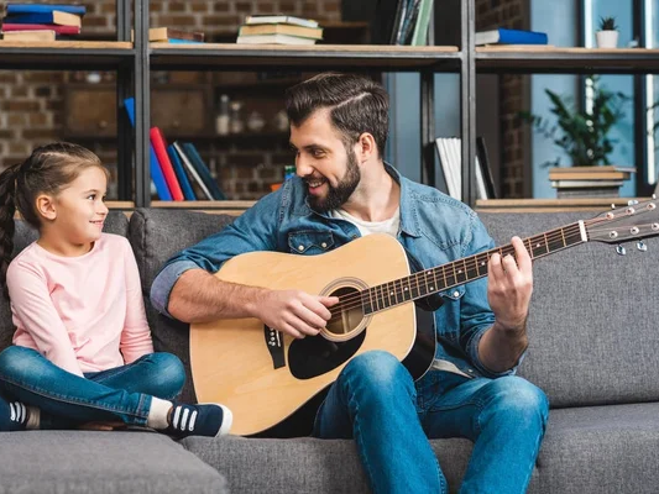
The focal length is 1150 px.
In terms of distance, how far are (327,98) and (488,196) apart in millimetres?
987

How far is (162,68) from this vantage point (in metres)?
3.40

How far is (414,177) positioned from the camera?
18.7ft

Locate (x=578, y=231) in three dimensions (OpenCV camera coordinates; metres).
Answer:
(0.47, -0.03, 2.15)

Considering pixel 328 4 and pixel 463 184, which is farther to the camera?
pixel 328 4

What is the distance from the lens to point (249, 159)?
656 cm

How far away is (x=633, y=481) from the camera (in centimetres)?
216

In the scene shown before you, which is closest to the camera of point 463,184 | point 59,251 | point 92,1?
point 59,251

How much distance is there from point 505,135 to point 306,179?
3.60 metres

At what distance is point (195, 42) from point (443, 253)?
109cm

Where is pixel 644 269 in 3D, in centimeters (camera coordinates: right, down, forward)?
(76, 6, 279)

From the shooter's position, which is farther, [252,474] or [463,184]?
[463,184]

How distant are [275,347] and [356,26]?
4.31 meters

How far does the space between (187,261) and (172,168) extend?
767mm

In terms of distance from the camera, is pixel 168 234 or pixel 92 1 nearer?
pixel 168 234

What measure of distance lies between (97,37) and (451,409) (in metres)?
4.55

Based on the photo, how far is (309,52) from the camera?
10.4 feet

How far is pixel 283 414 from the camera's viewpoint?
2302 millimetres

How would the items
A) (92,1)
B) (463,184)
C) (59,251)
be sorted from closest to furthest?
(59,251) < (463,184) < (92,1)

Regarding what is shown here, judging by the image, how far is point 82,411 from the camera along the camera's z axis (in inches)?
87.8

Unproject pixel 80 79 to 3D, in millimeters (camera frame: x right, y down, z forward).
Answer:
(-1384, -933, 6389)

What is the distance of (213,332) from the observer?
247 cm

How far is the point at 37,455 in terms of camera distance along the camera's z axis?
1.84m
